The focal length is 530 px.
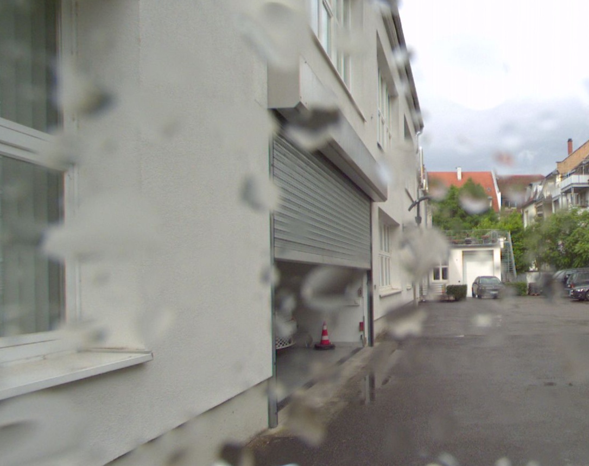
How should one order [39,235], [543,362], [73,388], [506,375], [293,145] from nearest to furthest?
[73,388]
[39,235]
[293,145]
[506,375]
[543,362]

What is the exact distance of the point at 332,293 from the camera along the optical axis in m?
11.8

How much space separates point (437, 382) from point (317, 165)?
345 cm

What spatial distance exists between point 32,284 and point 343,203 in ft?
19.6

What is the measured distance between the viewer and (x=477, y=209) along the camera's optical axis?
2708 inches

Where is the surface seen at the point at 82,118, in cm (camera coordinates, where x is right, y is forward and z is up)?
(-118, 369, 66)

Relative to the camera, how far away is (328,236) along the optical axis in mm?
7957

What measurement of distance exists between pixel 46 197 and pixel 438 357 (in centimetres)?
722

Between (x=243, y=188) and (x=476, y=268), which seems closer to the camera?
(x=243, y=188)

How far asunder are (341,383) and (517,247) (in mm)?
45299

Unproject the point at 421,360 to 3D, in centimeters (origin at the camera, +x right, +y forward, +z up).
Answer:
(224, 892, -221)

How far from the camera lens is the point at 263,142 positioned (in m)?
5.57

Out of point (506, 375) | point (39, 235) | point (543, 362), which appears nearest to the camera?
point (39, 235)

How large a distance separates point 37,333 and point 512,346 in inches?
342

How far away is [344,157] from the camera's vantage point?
769cm

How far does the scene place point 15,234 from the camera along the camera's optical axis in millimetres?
3673

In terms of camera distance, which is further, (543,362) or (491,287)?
(491,287)

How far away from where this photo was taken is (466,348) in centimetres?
997

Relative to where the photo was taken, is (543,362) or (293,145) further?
(543,362)

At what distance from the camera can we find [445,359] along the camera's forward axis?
8.96 meters

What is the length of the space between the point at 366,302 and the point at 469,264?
3038 cm

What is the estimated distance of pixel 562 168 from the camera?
60.0 metres

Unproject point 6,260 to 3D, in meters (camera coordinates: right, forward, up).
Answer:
(-1.57, 3.61, -0.18)
